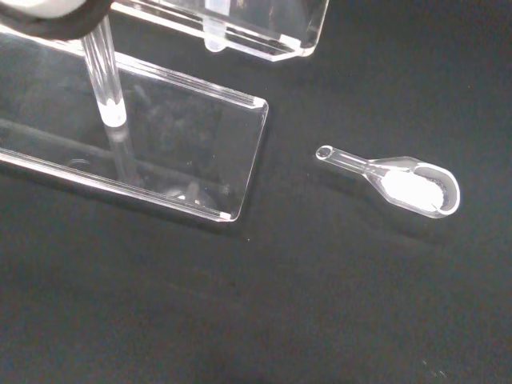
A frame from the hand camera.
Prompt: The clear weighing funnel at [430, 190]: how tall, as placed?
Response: 2.0 cm

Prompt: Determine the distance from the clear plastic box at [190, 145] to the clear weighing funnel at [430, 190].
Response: 17.4 cm

